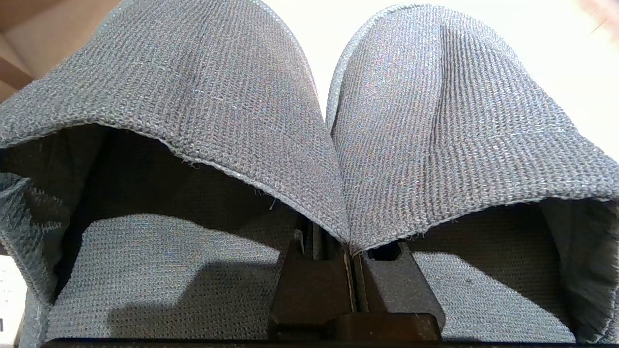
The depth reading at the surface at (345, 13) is 695 mm.
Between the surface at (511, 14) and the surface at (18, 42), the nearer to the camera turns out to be the surface at (18, 42).
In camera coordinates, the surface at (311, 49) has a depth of 677 mm.
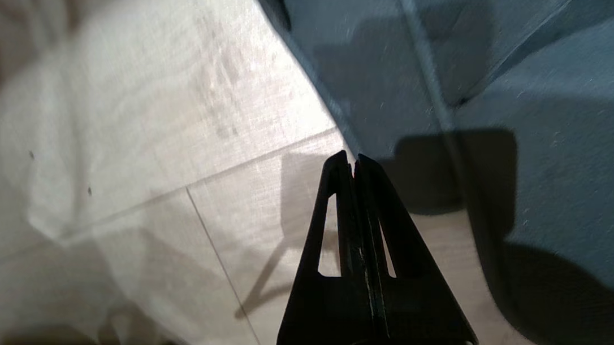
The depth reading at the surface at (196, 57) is 215 mm.
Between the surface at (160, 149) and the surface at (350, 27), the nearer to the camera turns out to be the surface at (350, 27).
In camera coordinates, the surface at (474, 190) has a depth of 168 mm.
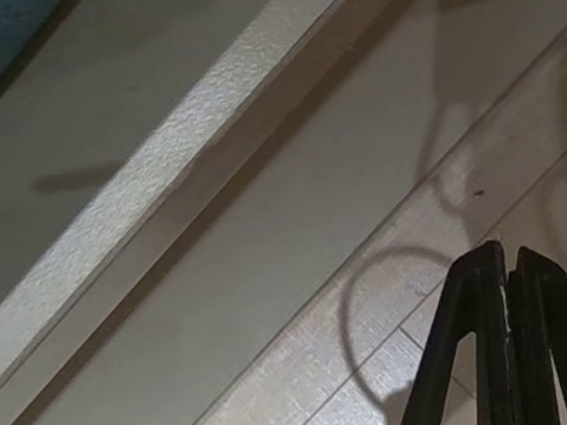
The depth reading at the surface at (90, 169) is 117 mm.
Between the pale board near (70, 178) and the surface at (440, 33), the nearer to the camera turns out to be the pale board near (70, 178).
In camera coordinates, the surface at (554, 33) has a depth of 433 mm.
